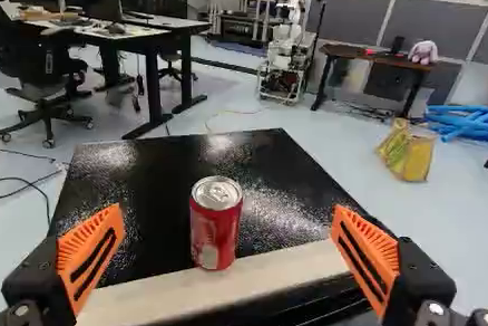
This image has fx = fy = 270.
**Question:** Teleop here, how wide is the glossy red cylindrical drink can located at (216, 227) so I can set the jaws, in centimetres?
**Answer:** 5.3 centimetres.

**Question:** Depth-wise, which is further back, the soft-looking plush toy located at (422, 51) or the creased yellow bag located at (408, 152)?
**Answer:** The soft-looking plush toy.

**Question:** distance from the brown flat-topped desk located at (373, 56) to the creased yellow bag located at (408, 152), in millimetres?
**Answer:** 1199 millimetres.

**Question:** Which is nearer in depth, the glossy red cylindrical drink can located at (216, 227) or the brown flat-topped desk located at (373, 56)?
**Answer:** The glossy red cylindrical drink can.

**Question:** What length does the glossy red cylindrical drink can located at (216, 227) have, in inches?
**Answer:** 4.3 inches.

